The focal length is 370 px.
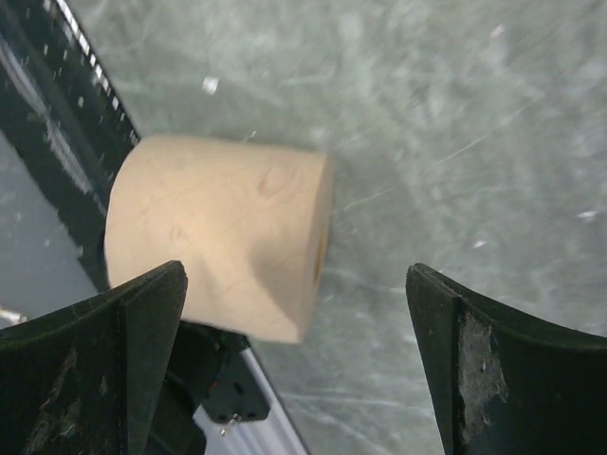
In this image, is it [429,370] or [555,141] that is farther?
[555,141]

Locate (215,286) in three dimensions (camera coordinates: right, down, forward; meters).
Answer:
(-0.047, 0.031, 0.186)

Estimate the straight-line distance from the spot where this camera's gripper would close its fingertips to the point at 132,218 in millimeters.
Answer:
98

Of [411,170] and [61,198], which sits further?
[61,198]

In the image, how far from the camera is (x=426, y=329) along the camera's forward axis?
0.127 meters

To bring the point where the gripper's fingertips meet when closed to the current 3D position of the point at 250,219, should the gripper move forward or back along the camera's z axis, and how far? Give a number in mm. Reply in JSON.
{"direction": "forward", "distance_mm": 31}

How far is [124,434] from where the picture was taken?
98 mm

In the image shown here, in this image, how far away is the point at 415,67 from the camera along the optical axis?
0.225 m

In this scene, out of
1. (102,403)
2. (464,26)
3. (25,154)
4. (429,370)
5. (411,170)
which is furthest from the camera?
(25,154)

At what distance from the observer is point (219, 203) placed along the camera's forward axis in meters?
0.184

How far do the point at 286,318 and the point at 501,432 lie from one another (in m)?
0.122

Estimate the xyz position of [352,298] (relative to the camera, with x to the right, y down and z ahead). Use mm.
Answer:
(34, 59, 301)

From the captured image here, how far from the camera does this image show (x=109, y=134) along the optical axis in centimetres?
28.8

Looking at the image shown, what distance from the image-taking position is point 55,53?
27.0 cm

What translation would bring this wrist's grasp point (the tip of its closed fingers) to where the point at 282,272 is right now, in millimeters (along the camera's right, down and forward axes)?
(-11, 6, 31)

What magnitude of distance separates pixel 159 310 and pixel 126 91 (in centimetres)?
21.5

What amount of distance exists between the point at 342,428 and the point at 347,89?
1.037 feet

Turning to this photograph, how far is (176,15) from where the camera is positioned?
0.243 metres

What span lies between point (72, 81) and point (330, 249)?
23.1 centimetres

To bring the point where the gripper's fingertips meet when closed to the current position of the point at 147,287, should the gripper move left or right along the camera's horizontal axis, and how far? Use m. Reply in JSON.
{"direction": "left", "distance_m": 0.046}

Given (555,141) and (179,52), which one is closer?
(555,141)

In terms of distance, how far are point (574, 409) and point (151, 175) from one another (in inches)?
7.49

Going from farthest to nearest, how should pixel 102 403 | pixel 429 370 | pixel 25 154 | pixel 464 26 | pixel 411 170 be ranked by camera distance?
pixel 25 154 > pixel 411 170 > pixel 464 26 > pixel 429 370 > pixel 102 403

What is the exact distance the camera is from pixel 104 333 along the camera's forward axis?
0.087 m

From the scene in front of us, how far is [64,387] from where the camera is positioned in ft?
0.237

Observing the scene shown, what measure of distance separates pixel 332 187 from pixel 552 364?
0.619 ft

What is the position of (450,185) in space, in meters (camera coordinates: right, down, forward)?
(0.093, -0.026, 0.249)
